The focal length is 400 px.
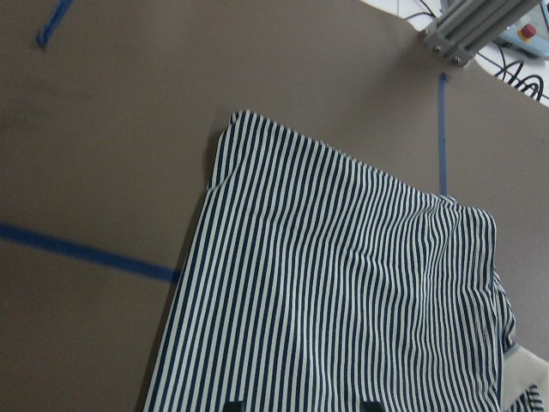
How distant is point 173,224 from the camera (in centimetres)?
26.8

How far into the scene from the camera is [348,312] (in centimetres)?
30.9

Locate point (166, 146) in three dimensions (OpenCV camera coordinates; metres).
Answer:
(-0.076, -0.044, 0.281)

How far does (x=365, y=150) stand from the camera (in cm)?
35.9

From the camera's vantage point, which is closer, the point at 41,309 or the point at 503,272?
the point at 41,309

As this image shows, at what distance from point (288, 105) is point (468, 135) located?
219mm

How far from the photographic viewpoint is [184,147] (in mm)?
286

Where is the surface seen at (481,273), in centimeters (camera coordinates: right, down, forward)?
(19.7, 6.2, 38.0)

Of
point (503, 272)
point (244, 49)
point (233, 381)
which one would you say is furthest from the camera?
point (503, 272)

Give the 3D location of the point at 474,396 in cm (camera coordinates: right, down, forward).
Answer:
(17.0, 16.0, 33.8)

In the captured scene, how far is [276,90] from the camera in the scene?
33.3 cm

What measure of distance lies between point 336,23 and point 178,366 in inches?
13.00

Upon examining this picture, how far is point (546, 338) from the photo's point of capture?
1.312 ft

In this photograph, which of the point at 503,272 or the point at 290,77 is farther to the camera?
the point at 503,272

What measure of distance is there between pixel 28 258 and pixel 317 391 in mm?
203

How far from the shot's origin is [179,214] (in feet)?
0.892

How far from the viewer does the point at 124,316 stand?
0.786 feet

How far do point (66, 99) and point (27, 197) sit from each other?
0.069 m

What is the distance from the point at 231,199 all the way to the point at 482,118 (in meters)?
0.324

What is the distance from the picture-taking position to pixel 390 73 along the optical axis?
0.403m

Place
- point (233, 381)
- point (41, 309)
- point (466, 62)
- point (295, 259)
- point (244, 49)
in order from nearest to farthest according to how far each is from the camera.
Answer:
point (41, 309), point (233, 381), point (295, 259), point (244, 49), point (466, 62)

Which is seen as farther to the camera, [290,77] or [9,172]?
[290,77]

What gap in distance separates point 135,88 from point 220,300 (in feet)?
0.522
